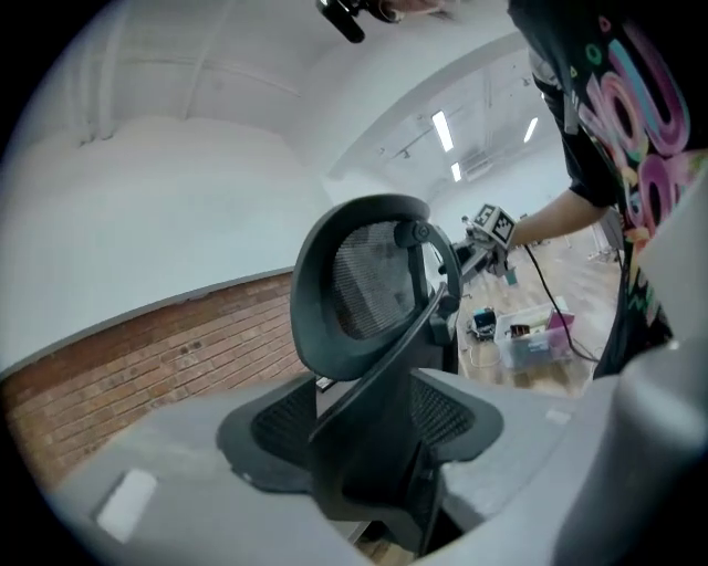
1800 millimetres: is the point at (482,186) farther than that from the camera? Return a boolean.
true
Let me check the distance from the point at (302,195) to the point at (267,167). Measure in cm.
39.5 centimetres
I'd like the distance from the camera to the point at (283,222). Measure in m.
1.114 metres
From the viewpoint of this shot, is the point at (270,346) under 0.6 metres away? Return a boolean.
false
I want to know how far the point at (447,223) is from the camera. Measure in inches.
160.8 inches
